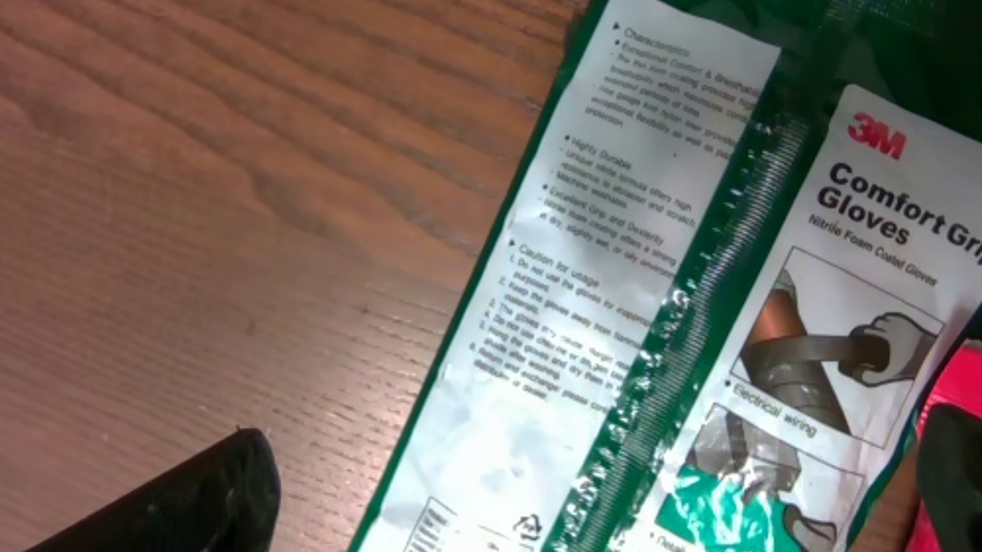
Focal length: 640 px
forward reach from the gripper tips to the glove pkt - 8 cm
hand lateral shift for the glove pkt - 4 cm right
